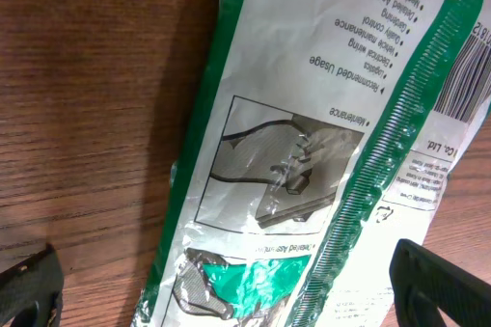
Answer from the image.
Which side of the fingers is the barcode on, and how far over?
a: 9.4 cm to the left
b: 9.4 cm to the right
b
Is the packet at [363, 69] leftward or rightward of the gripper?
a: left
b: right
b
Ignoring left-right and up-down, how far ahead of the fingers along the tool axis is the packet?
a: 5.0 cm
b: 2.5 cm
b
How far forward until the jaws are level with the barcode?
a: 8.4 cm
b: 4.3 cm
b
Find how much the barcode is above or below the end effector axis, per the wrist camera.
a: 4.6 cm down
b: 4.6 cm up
b
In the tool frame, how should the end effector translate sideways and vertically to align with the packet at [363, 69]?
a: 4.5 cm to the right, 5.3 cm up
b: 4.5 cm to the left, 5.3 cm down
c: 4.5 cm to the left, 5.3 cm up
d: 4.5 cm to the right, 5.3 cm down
a
